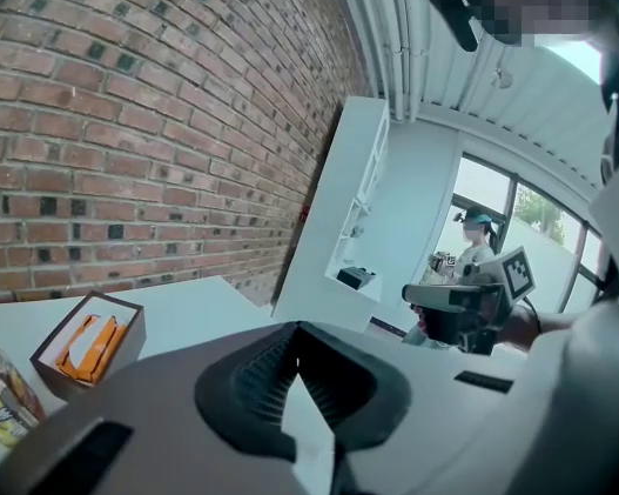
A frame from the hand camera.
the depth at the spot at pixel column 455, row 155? 174.5 centimeters
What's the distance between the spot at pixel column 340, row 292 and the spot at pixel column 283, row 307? 44.0 centimeters
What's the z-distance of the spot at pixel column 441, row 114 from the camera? 163.2 centimeters
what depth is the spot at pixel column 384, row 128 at 105.6 centimeters
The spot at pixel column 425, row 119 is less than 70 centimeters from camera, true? no
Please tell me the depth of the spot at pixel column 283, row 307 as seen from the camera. 124.0 centimeters
